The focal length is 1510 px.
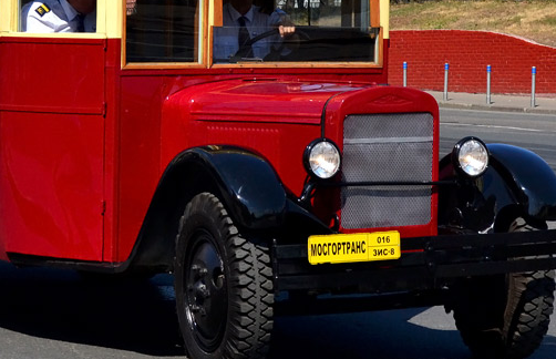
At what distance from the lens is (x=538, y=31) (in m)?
42.2

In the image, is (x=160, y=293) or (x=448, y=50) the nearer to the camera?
(x=160, y=293)

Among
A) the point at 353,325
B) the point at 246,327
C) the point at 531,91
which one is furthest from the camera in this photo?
the point at 531,91

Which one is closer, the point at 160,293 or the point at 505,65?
the point at 160,293

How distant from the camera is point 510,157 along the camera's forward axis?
8014 millimetres

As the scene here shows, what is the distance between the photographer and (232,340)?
704 cm

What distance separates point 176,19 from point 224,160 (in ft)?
3.61

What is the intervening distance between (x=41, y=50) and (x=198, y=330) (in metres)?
1.73

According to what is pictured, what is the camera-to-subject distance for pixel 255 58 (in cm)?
813

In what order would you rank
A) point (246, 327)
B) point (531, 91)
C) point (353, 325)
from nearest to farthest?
point (246, 327)
point (353, 325)
point (531, 91)

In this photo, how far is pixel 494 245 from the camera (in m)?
7.32

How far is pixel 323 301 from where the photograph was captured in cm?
744

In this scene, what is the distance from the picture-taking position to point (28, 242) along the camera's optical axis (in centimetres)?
812

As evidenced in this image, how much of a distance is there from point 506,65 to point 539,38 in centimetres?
240

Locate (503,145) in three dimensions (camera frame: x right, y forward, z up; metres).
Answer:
(1.20, 8.12, 0.18)

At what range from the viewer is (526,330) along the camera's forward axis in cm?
780

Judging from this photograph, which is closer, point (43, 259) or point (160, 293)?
point (43, 259)

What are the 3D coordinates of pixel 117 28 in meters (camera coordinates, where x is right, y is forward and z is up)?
(-0.83, 7.75, 0.78)

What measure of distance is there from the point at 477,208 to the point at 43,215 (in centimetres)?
228

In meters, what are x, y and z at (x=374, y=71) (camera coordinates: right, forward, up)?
(0.54, 8.50, 0.61)

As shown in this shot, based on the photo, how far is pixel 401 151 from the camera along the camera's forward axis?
7382 millimetres

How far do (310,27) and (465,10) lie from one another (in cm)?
3904

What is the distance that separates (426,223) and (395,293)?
23.9 inches
